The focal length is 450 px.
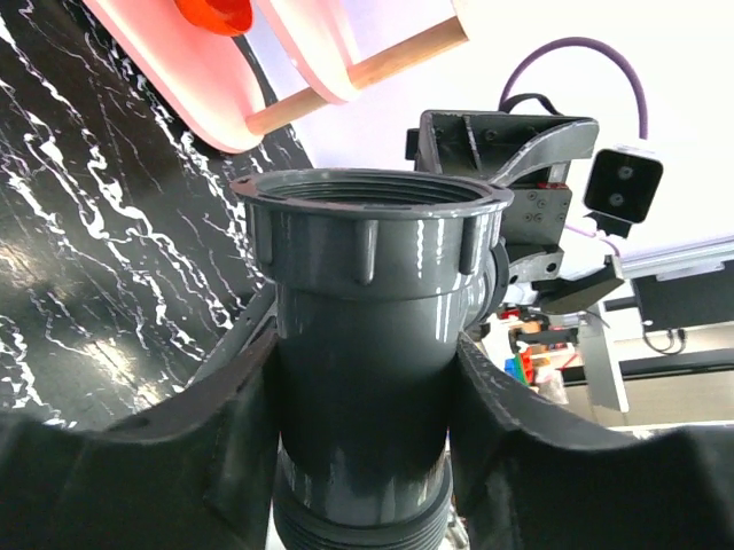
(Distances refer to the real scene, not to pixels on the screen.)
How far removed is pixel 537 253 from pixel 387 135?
59.1 centimetres

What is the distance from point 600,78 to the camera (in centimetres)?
68.7

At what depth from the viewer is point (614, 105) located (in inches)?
27.87

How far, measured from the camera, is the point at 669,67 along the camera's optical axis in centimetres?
65.4

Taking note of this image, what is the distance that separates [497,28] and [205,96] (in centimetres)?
44.4

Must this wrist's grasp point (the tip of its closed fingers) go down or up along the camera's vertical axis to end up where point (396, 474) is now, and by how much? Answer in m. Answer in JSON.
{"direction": "down", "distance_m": 0.030}

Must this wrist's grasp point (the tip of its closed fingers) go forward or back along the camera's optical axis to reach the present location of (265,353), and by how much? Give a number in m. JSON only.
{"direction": "back", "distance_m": 0.035}

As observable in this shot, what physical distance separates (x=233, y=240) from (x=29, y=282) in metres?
0.25

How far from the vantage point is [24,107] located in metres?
0.39

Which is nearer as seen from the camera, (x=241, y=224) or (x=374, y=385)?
(x=374, y=385)

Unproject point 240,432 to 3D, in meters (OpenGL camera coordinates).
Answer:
(-0.023, -0.028, -0.082)

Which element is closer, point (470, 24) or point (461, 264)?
point (461, 264)

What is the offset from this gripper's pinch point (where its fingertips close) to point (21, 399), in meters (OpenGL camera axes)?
(-0.264, -0.073, -0.189)

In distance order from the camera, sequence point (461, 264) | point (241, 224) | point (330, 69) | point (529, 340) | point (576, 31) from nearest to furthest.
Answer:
1. point (461, 264)
2. point (330, 69)
3. point (241, 224)
4. point (576, 31)
5. point (529, 340)

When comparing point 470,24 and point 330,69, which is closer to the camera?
point 470,24

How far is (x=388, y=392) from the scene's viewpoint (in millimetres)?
103

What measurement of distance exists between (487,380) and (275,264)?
0.174ft

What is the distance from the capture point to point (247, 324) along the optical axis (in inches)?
22.70

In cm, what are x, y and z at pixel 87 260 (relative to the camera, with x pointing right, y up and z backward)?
(-25.9, 1.7, -40.8)

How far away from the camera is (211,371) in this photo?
508mm

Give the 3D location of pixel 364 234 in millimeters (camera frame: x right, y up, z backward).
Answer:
(-1, 9, -87)

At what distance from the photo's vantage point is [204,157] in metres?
0.57

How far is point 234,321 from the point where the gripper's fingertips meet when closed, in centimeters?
44.5

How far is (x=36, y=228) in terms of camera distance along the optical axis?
37.5cm

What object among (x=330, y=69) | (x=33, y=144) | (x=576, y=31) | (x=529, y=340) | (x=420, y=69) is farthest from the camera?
(x=529, y=340)

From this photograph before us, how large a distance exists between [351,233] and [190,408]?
0.143 feet

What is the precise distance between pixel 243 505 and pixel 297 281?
1.79 inches
